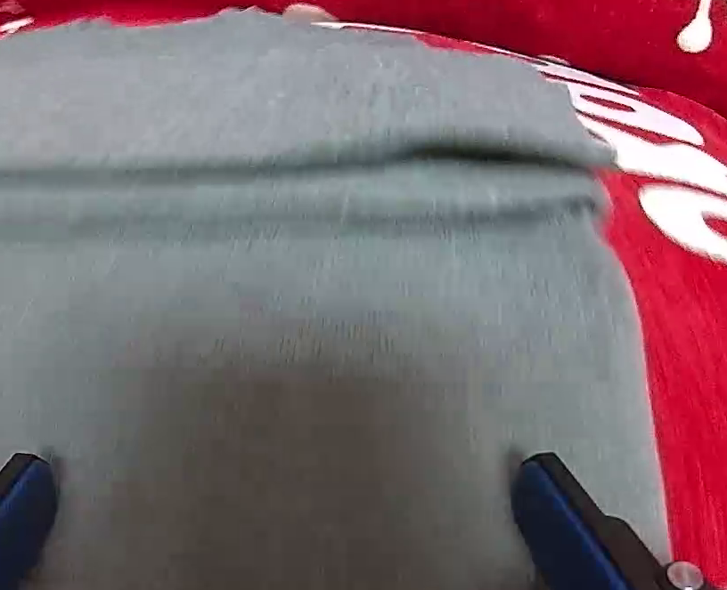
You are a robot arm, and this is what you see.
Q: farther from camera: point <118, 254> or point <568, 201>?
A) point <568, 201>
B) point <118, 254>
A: A
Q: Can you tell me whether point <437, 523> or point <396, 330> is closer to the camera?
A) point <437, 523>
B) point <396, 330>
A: A
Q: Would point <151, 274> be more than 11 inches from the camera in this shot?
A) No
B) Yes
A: A
